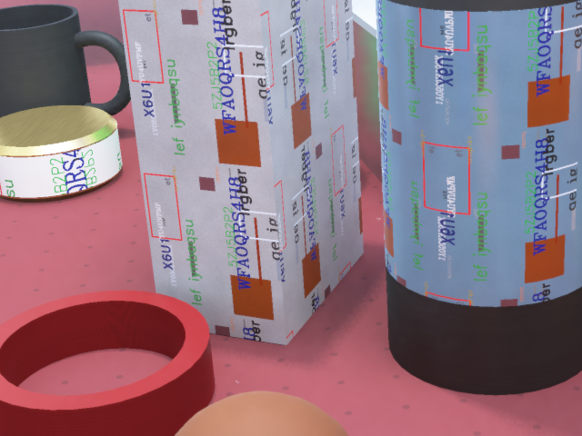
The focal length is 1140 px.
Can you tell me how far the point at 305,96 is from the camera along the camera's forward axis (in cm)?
48.9

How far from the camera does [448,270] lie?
43.6cm

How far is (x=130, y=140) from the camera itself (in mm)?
766

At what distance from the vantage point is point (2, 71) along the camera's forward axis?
0.73m

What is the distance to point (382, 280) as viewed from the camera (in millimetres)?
552

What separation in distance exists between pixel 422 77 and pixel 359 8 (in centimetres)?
40.6

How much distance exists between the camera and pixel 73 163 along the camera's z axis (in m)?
0.67

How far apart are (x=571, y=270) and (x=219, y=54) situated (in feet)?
0.53

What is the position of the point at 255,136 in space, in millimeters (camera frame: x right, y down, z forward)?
(-14, -33, 463)

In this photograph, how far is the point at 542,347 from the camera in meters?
0.45

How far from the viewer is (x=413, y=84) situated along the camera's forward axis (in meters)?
0.42

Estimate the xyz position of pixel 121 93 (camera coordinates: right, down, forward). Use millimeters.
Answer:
(-111, -82, 750)

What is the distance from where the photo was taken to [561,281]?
17.23 inches

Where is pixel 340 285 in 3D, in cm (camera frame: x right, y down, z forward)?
(2.4, 3.3, 54.9)

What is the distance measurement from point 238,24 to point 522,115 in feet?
0.39

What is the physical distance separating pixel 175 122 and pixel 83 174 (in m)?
0.21

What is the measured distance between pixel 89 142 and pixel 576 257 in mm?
331

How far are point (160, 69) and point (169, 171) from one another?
0.148ft
